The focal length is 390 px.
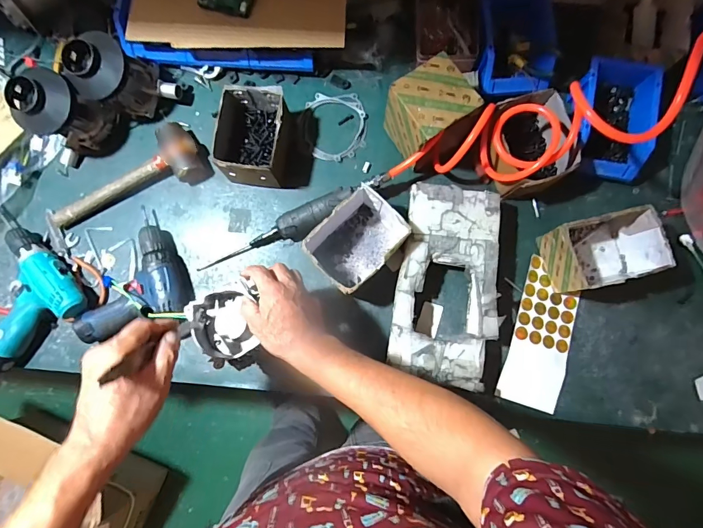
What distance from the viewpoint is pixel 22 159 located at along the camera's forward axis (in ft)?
2.288

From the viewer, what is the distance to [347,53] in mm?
697

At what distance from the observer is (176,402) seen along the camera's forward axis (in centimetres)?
131.5

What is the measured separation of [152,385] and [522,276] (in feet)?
1.883

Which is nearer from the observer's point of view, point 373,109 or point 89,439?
point 89,439

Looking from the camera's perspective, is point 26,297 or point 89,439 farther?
point 26,297

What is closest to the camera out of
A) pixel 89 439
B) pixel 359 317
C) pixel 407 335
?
pixel 89 439

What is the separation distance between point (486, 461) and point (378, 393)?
0.384 feet

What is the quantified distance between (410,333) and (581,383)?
313 millimetres

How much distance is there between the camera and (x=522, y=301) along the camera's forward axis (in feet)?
2.170

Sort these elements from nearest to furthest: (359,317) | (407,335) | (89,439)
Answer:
(89,439), (407,335), (359,317)

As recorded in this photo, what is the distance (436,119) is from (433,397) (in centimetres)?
39.1

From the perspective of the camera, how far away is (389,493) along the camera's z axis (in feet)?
1.295

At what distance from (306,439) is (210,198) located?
0.620m

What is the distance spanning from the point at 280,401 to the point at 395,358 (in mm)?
753

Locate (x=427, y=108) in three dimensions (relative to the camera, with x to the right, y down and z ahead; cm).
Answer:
(11.0, -22.6, 57.1)

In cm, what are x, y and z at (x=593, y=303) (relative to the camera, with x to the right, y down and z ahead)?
(40.9, 6.7, 66.1)

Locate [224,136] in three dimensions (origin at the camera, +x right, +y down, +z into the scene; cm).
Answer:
(-22.0, -22.1, 68.2)

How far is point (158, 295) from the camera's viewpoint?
639 mm

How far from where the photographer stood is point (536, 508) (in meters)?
0.257

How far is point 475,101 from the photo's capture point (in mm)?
568

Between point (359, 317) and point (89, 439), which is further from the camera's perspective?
point (359, 317)

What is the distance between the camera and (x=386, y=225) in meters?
0.686
